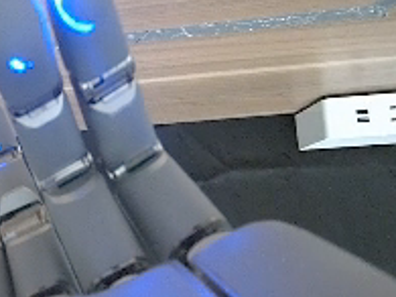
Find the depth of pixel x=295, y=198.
64 centimetres.
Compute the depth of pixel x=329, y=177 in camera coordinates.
65 centimetres.
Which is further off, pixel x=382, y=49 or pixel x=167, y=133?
Pixel x=167, y=133.
